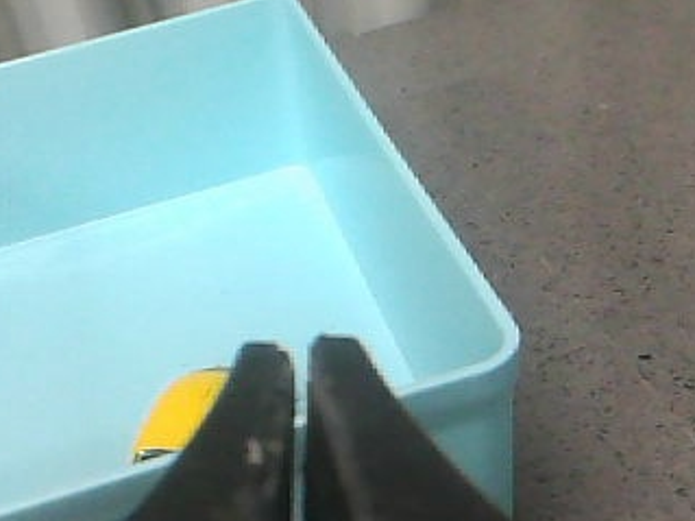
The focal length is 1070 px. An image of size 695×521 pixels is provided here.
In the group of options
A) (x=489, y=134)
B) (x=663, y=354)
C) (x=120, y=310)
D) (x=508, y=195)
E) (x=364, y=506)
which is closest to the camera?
(x=364, y=506)

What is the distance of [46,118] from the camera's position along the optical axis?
1.785ft

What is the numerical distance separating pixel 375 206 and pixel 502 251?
97mm

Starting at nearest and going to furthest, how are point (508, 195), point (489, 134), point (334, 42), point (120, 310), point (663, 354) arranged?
point (663, 354)
point (120, 310)
point (508, 195)
point (489, 134)
point (334, 42)

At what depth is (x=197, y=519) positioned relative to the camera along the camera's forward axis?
7.7 cm

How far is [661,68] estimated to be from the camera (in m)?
0.641

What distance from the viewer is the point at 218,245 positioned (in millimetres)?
543

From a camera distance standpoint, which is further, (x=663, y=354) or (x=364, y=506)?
(x=663, y=354)

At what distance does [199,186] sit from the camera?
588 millimetres

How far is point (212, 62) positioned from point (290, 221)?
0.093 m

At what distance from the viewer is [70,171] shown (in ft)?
1.847

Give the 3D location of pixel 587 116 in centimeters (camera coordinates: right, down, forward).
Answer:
(13.5, -8.1, 60.8)

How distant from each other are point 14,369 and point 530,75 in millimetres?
354

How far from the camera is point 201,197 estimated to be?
1.919ft

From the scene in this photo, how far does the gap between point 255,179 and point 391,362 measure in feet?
0.582

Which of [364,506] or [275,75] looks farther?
[275,75]

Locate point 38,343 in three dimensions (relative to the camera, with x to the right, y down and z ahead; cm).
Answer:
(-14.4, 3.8, 50.0)

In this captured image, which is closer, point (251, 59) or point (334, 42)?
point (251, 59)

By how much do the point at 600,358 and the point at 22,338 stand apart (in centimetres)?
26.1

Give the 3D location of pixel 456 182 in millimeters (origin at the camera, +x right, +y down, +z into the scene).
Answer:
(57, -42, 569)

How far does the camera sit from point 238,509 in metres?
0.078

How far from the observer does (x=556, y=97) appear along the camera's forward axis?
0.629 metres

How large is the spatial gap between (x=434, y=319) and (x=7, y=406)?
0.655ft
